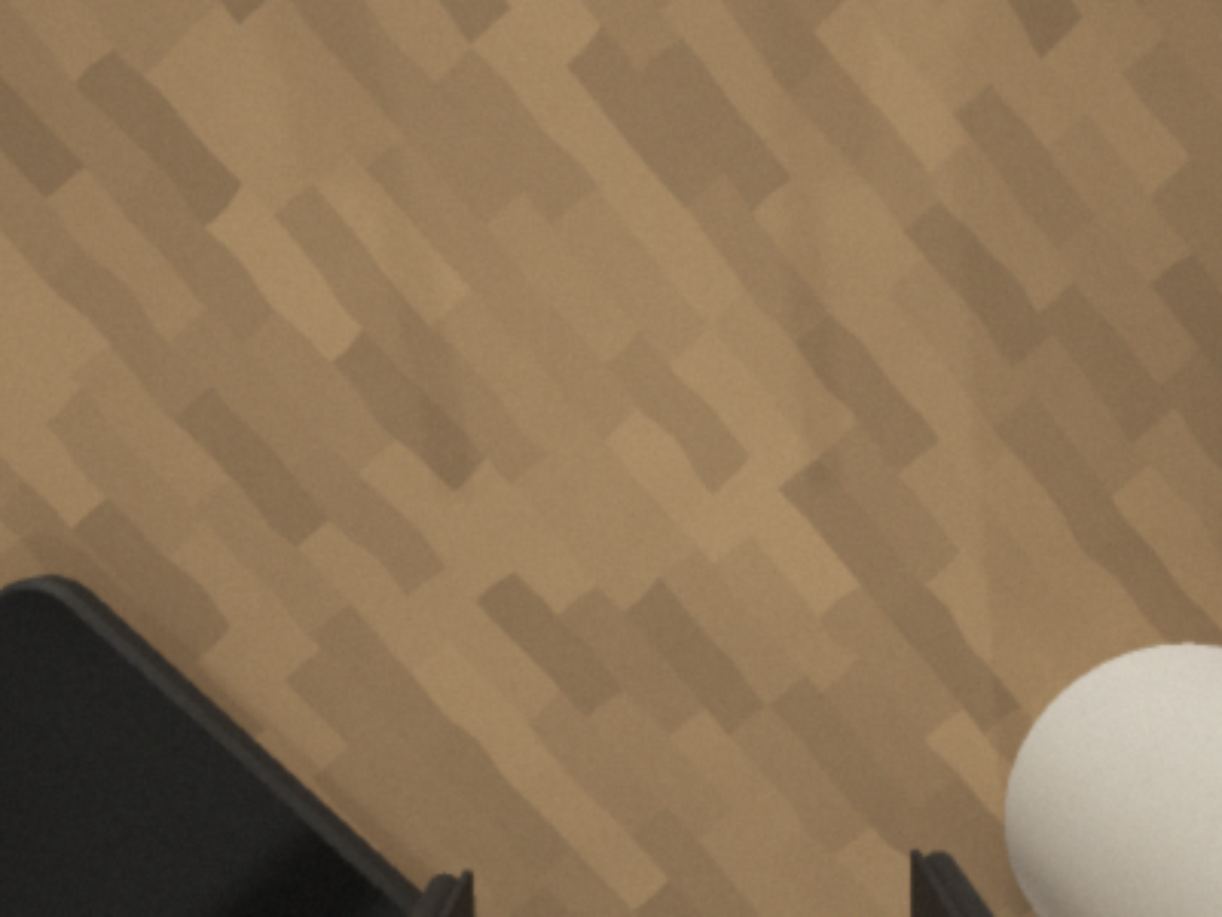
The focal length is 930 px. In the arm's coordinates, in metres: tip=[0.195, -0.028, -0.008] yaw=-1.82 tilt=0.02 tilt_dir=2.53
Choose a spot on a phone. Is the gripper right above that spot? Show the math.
Phone: pixel (172, 903)
Spot straight below the gripper: (691, 777)
Error right in the image ≈ -0.103 m
Error up in the image ≈ -0.019 m
Image right, in the arm's axes = (cos(yaw), sin(yaw)) = (cos(-1.82), sin(-1.82)) = (-0.247, -0.969)
Image up, in the arm's axes = (-sin(yaw), cos(yaw)) = (0.969, -0.247)
Move = error right · image right + error up · image up = -0.103 · (-0.247, -0.969) + (-0.019) · (0.969, -0.247) = (0.007, 0.104) m
New position = tip + move = (0.195, -0.028) + (0.007, 0.104) = (0.202, 0.076) m
Distance to move = √(0.007² + 0.104²) = 0.104 m
Lined up (within 0.02 m)? 0.104 ≥ 0.02, so no
